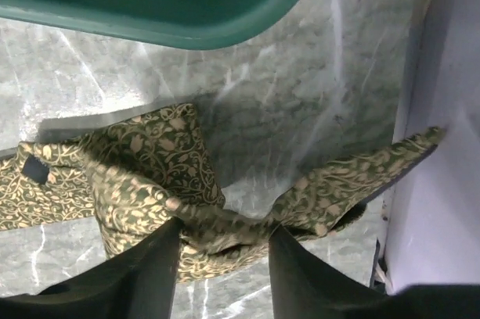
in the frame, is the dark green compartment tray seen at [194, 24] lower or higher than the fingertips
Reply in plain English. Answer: In the frame, the dark green compartment tray seen at [194, 24] appears higher than the fingertips.
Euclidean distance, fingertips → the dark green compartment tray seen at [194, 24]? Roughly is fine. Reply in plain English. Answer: Straight-line range from the fingertips to the dark green compartment tray seen at [194, 24]: 9 cm.
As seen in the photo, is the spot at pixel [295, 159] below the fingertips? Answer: No.
